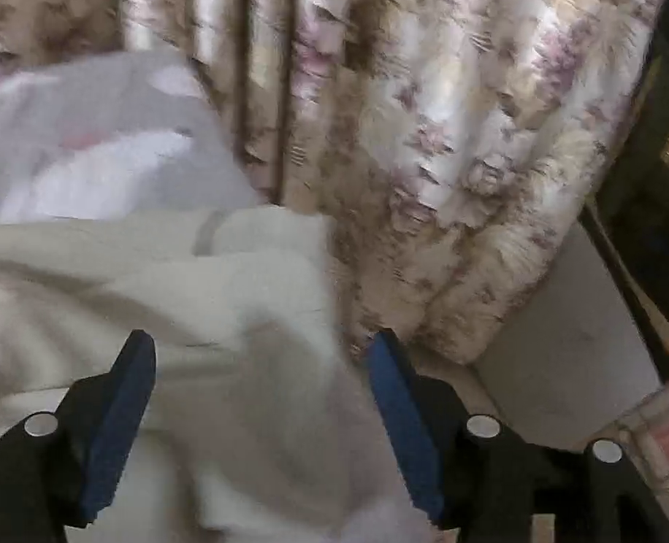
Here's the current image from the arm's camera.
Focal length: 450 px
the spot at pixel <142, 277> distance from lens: 17 cm.
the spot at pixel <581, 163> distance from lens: 58 cm.
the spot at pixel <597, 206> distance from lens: 65 cm.
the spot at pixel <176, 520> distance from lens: 13 cm.
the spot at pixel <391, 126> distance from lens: 58 cm.
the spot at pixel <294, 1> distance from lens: 42 cm.
